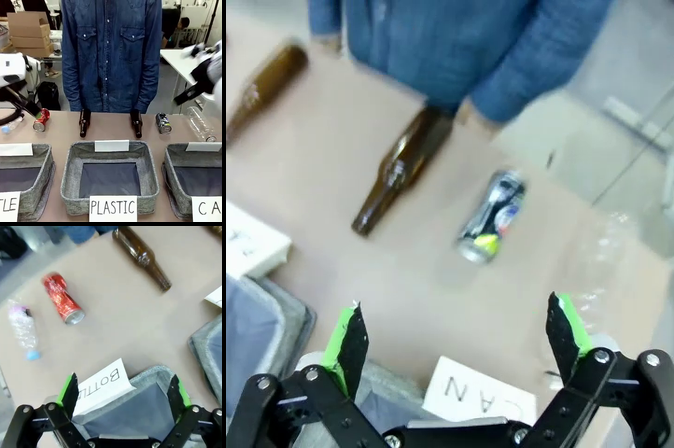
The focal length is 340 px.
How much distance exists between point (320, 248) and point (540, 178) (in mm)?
325

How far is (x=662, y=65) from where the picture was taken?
1.790 metres

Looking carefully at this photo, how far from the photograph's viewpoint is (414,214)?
0.446 metres

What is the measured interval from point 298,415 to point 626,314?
1.587 feet

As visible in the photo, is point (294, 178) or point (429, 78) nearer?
point (294, 178)

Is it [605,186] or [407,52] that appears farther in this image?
[605,186]

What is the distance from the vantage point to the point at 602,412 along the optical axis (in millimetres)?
401

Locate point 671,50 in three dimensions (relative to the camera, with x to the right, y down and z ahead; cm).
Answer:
(160.6, -126.7, 187.0)

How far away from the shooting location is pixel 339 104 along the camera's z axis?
1.567 ft

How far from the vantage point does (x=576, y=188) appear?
1540 millimetres

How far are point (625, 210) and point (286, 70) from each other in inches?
62.51

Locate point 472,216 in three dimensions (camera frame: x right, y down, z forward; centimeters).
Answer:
(3.1, -1.1, 45.7)

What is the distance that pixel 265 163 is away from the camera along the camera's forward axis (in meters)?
0.434

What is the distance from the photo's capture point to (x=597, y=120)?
1.692 m

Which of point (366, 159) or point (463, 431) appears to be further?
point (366, 159)

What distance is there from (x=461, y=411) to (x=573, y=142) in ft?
5.172

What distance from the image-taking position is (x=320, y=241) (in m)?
0.417

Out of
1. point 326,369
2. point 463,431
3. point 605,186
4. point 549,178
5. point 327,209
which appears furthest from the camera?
point 605,186

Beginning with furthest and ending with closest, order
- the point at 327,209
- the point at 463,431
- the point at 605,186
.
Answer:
the point at 605,186 > the point at 327,209 > the point at 463,431

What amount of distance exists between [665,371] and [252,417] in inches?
4.79

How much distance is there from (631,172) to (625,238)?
53.94 inches

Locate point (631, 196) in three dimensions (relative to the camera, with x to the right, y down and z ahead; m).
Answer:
(0.934, -0.144, 1.584)

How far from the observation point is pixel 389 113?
48.5cm
